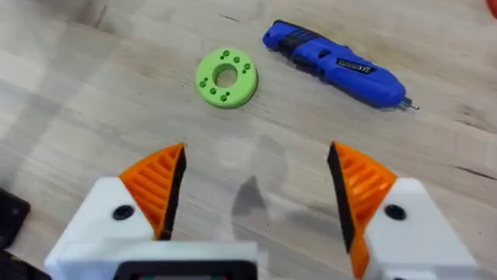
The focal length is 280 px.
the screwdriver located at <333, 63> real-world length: 233 millimeters
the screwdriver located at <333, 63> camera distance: 372 millimeters
